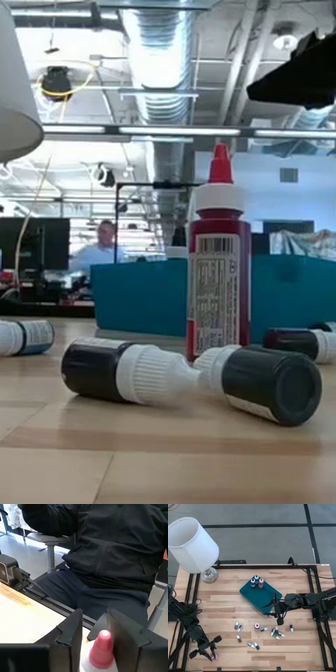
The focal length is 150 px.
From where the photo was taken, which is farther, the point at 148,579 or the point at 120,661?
the point at 148,579

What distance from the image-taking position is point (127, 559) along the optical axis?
21.90 inches

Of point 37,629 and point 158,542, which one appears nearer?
point 37,629

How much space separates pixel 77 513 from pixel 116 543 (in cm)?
26.3

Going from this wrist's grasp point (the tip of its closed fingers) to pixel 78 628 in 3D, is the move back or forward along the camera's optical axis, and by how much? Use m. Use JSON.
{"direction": "back", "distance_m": 0.032}

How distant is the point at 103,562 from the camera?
0.553m

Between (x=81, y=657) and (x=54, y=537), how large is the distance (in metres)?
0.720

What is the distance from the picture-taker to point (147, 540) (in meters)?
0.554

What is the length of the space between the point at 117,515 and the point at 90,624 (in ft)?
1.526

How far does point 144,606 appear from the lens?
568 millimetres

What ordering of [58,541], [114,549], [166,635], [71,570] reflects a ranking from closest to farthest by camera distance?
[114,549] → [71,570] → [58,541] → [166,635]

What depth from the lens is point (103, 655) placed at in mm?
86

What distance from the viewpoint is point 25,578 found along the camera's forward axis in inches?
10.95

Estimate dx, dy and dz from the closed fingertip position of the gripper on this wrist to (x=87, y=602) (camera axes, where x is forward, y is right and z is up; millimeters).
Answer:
(433, 2, -31)

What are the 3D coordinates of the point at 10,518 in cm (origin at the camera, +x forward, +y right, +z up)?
(260.1, -128.5, 120.4)

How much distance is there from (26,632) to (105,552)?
0.418 m

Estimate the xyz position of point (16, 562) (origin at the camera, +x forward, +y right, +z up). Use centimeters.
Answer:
(28.4, -12.8, 4.7)

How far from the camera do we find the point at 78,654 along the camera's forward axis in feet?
0.269

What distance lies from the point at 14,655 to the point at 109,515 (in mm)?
610

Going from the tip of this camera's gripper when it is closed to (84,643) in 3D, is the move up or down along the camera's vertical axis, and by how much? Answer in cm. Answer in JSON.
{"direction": "down", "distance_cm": 5.6}

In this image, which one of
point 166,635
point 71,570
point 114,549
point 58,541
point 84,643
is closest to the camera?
point 84,643

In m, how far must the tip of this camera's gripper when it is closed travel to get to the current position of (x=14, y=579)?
0.235

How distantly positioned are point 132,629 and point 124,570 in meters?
0.505

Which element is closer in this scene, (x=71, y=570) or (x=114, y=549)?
(x=114, y=549)

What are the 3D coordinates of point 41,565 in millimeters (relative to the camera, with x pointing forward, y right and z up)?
(1963, -556, 288)

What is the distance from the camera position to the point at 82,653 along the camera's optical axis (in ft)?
0.323

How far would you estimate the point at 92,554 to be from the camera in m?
0.573
